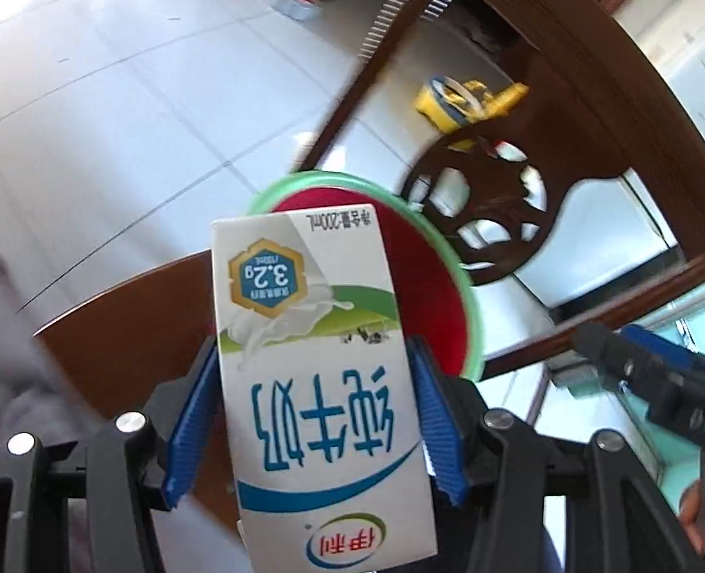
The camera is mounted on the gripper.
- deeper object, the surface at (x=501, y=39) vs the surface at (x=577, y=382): the surface at (x=501, y=39)
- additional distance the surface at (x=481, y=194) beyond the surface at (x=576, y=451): 0.31 m
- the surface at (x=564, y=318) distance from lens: 1.59 m
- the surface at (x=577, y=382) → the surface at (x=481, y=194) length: 1.43 m
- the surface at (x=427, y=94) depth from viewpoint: 1.60 m
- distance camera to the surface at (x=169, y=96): 1.08 m
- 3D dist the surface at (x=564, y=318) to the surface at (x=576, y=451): 1.76 m
